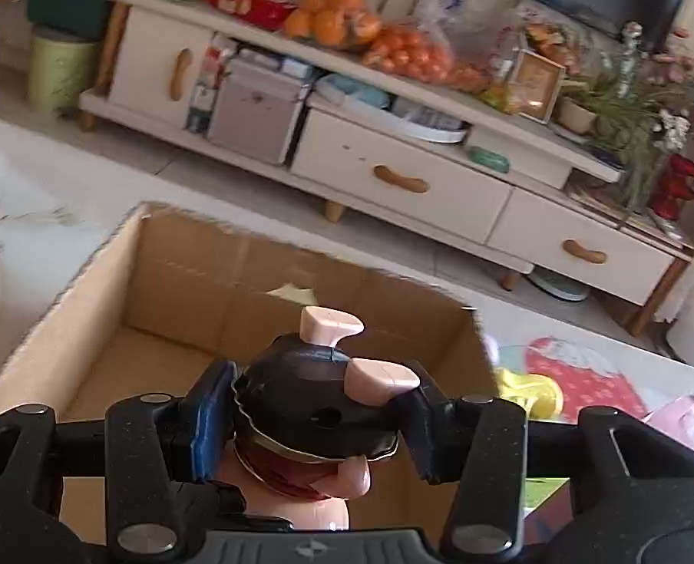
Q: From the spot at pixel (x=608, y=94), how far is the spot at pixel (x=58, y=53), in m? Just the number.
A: 1.47
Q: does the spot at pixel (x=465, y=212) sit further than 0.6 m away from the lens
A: Yep
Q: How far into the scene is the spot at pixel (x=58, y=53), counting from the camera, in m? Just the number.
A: 1.28
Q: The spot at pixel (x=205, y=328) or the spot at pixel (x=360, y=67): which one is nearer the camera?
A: spot at pixel (x=205, y=328)
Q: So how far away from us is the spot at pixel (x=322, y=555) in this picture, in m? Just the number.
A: 0.06
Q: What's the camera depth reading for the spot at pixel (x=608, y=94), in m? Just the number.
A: 1.37
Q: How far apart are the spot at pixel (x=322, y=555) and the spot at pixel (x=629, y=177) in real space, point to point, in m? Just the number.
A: 1.58
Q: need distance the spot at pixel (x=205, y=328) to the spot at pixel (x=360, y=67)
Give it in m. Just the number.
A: 1.01
